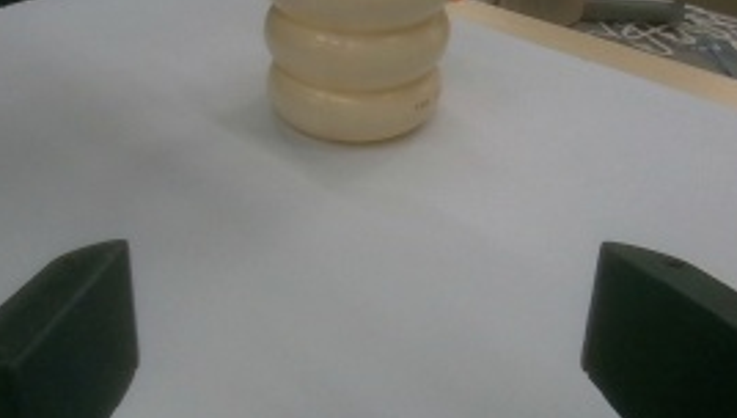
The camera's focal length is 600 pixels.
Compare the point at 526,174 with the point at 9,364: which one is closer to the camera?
the point at 9,364

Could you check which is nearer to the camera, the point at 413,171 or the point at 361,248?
the point at 361,248

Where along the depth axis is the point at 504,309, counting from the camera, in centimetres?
25.5 cm

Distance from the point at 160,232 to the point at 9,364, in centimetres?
22.4 cm

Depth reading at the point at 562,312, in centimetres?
25.6 cm

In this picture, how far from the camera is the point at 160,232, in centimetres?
27.6 cm

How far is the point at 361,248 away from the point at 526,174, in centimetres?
10.8 cm

